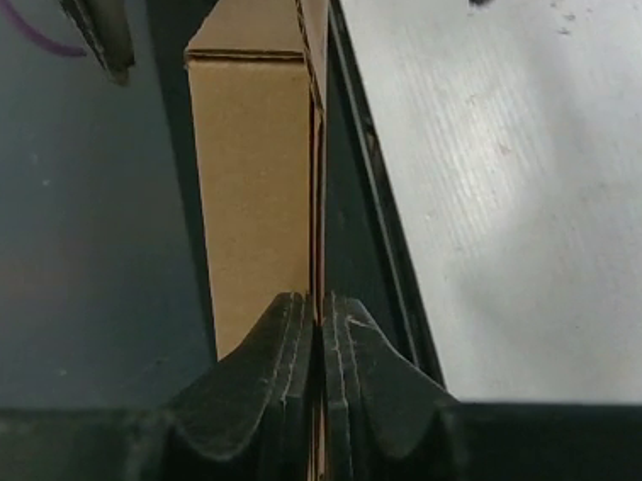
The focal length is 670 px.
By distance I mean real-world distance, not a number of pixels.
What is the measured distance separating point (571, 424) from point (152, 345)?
0.463m

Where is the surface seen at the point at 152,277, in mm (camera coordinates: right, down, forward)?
(-119, 26, 474)

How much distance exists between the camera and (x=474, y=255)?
14.09 inches

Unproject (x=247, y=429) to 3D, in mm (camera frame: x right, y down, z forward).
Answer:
(-8, 20, 73)

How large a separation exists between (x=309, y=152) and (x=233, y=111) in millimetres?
17

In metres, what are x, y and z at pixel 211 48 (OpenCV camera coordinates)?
(-0.021, -0.037, 0.127)

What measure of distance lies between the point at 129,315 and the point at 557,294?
0.974 feet

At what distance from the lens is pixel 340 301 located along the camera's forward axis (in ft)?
0.445

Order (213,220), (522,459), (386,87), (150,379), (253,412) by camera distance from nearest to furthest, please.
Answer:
(522,459) < (253,412) < (213,220) < (386,87) < (150,379)

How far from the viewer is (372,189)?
1.279 feet

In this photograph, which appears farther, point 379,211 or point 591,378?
point 379,211

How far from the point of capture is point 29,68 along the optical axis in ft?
1.819

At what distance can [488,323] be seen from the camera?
0.354 metres

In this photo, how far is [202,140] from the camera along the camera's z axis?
0.135 m

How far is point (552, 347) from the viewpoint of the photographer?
0.337m

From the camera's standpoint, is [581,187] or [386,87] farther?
[386,87]

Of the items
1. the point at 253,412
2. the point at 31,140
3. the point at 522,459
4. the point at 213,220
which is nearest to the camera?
the point at 522,459

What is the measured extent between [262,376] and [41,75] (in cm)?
52.8

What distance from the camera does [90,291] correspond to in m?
0.506

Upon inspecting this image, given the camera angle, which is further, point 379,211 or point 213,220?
point 379,211

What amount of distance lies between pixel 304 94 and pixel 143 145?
1.239ft

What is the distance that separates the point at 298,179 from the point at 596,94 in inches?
9.64

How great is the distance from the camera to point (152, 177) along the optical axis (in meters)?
0.477
